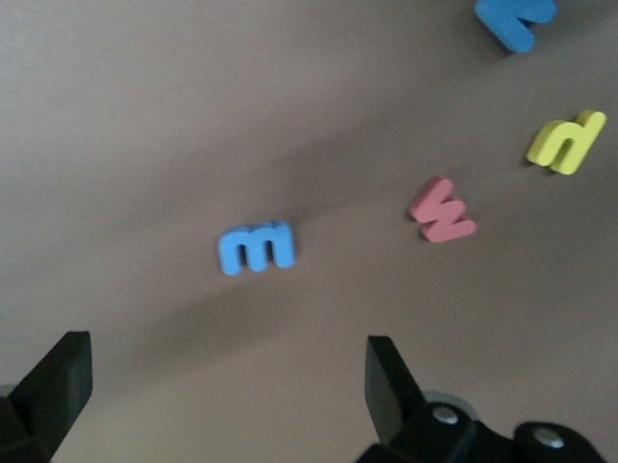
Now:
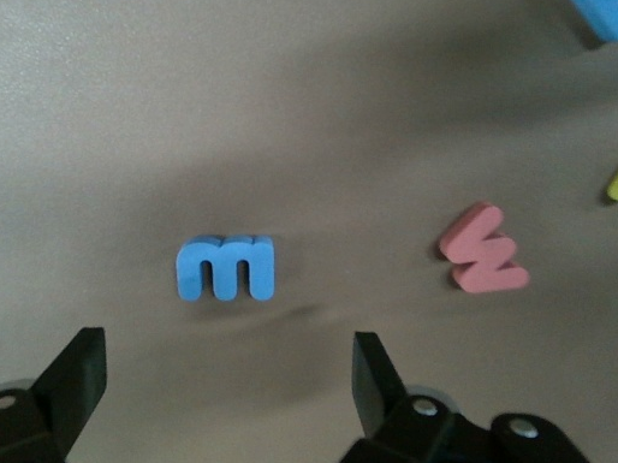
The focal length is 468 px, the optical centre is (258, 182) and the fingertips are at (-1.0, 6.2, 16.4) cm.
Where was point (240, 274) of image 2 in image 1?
[267, 251]
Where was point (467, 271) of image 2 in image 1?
[431, 227]
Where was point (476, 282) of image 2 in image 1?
[439, 234]
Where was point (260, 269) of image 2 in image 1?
[281, 246]
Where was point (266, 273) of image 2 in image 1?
[286, 248]
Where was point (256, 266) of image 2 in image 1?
[278, 244]
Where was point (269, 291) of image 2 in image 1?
[290, 261]
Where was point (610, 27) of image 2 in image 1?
[513, 43]
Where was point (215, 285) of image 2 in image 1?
[249, 261]
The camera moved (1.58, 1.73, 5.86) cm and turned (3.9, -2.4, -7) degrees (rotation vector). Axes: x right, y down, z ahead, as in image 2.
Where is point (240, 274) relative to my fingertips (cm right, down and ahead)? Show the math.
Match in image 1: (267, 251)
Lens distortion: small
Without the rotation = (267, 251) rotated by (-3.9, 2.4, 7) degrees = (276, 286)
Parallax in x = 276 - 240 = 36 px
Pixels from centre = 276 - 258 = 18 px
Depth = (focal length · move right - pixels from centre · move ahead) / parallax = (468 · 1.58 - 18 · 5.86) / 36 = (739.44 - 105.48) / 36 = 633.96 / 36 = 17.6 cm
Right of the camera = (x - centre x) · depth / focal length = (240 - 258) · 17.6 / 468 = -0.7 cm
Down from the camera = (y - centre y) · depth / focal length = (274 - 182) · 17.6 / 468 = 3.5 cm
Offset = (right, down, depth) - fingertips = (-0.7, 3.5, 17.6) - (-1.0, 6.2, 16.4) = (0.3, -2.7, 1.2) cm
Is that point where the fingertips would close? no
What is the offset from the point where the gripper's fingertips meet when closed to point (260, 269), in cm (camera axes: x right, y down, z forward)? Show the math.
Match in image 1: (281, 246)
Lens distortion: small
Without the rotation = (281, 246) rotated by (-3.9, 2.4, 7) degrees = (291, 283)
Parallax in x = 291 - 260 = 31 px
Pixels from centre = 291 - 258 = 33 px
Depth = (focal length · move right - pixels from centre · move ahead) / parallax = (468 · 1.58 - 33 · 5.86) / 31 = (739.44 - 193.38) / 31 = 546.06 / 31 = 17.6 cm
Right of the camera = (x - centre x) · depth / focal length = (260 - 258) · 17.6 / 468 = 0.1 cm
Down from the camera = (y - centre y) · depth / focal length = (269 - 182) · 17.6 / 468 = 3.3 cm
Offset = (right, down, depth) - fingertips = (0.1, 3.3, 17.6) - (-1.0, 6.2, 16.4) = (1.1, -2.9, 1.2) cm
Is that point where the fingertips would close? no
